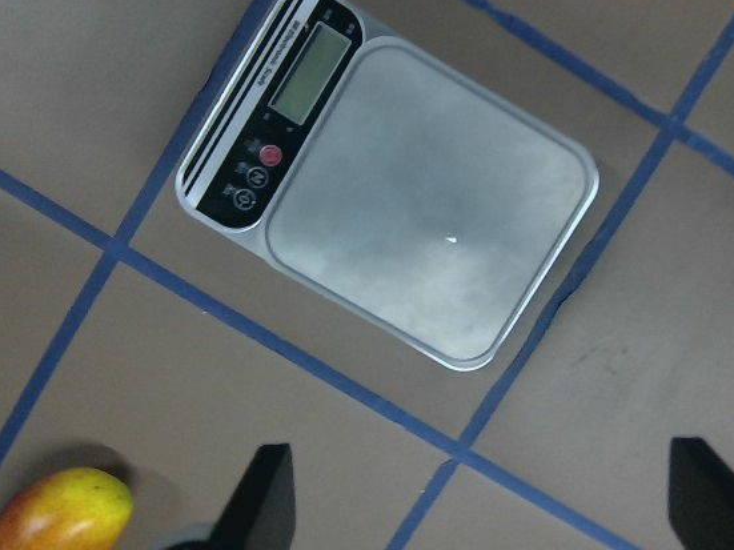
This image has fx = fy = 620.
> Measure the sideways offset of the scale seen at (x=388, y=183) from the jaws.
That's 34 millimeters left.
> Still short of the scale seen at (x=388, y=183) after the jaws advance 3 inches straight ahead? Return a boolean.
True
